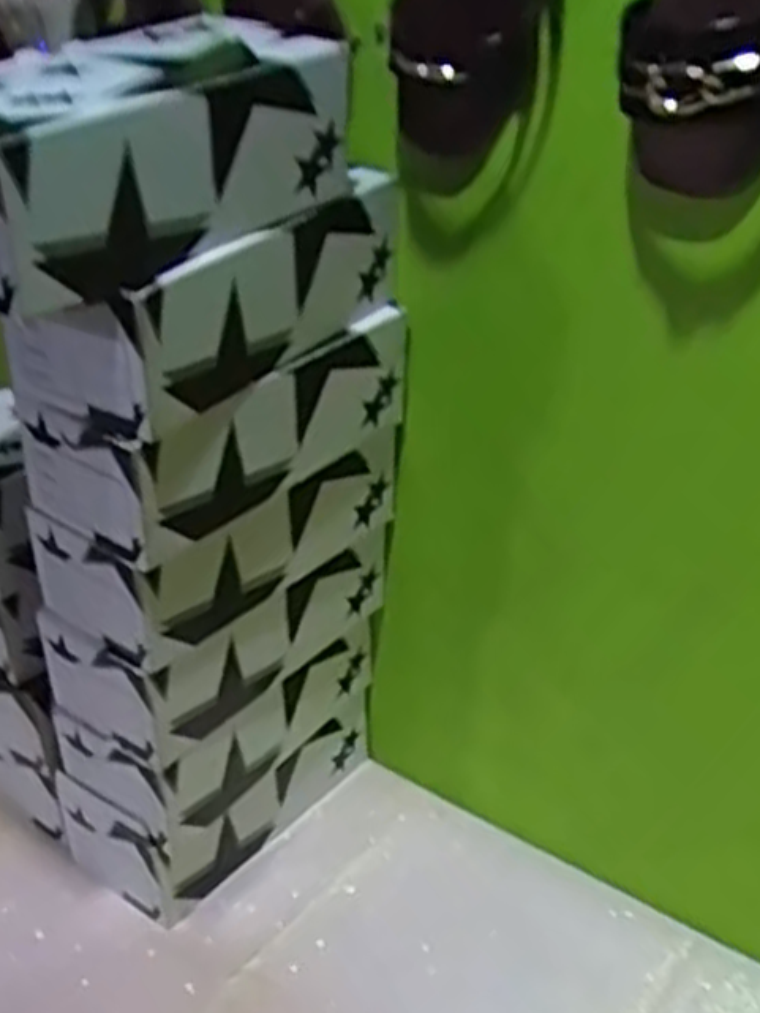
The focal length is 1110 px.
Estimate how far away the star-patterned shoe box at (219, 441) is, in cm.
78.6
